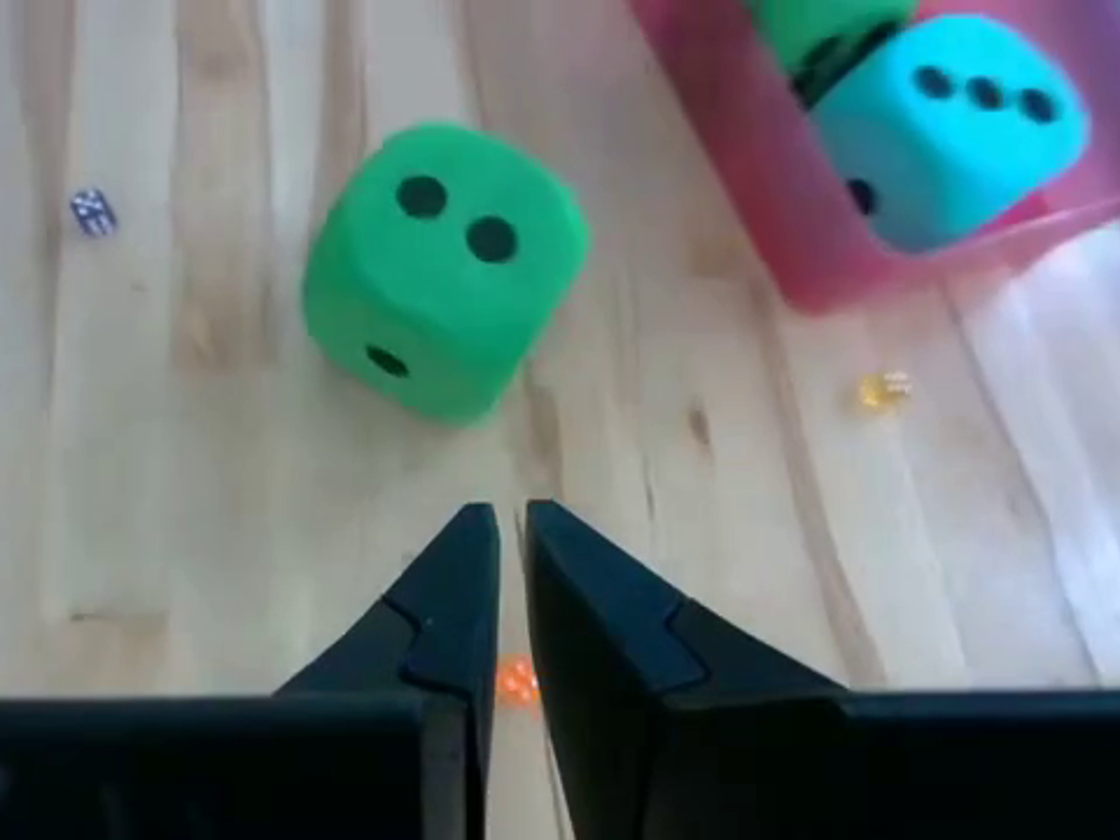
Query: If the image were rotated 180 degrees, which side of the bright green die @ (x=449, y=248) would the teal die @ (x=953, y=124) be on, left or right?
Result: left
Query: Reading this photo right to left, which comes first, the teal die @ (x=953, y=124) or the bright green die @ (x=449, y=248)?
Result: the teal die
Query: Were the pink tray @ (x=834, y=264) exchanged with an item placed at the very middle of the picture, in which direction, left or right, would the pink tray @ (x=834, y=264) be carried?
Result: left
